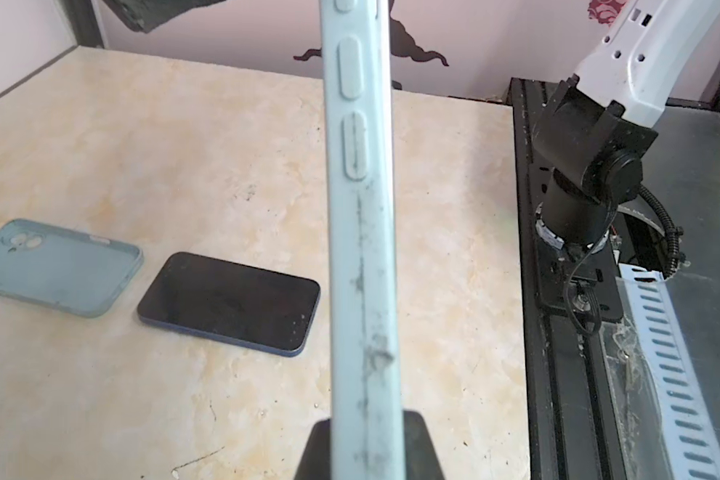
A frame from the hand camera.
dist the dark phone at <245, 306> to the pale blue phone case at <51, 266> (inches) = 7.6
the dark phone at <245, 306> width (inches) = 2.7
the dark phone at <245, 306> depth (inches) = 16.6
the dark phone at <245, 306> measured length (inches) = 5.9
